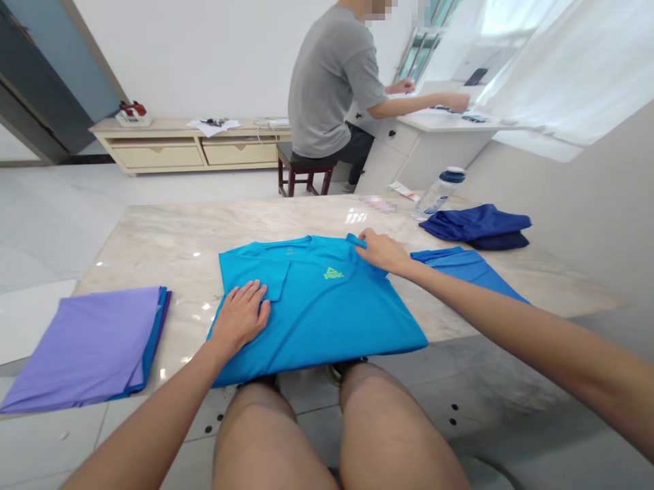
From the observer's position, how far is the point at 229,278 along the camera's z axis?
0.495 metres

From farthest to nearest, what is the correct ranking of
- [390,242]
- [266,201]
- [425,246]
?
[266,201], [425,246], [390,242]

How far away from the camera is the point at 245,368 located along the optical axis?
1.191ft

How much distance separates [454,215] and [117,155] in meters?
2.245

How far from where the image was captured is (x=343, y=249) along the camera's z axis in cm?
63.7

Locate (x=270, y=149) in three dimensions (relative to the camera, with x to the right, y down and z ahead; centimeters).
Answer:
(-45.4, -100.7, 164.2)

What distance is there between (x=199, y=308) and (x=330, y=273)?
32.6 cm

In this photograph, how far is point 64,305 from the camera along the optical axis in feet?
1.124

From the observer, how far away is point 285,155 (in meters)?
1.226

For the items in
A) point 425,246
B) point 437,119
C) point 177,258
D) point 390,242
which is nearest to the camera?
point 390,242

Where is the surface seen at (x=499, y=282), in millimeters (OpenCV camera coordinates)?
(425, 127, 605)

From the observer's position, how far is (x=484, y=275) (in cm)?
61.5

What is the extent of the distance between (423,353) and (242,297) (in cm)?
82.8

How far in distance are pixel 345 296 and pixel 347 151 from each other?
108.6cm

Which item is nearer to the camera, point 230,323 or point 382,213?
point 230,323

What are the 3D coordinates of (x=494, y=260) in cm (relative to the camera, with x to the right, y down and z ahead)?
(47.3, 6.1, 69.1)

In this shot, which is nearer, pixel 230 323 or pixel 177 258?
pixel 230 323

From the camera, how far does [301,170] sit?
4.566 feet

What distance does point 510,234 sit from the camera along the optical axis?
759 mm

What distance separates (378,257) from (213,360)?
0.368m

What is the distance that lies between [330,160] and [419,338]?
1163mm

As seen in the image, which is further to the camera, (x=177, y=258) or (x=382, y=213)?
(x=382, y=213)

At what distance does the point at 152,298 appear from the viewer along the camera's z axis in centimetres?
39.4
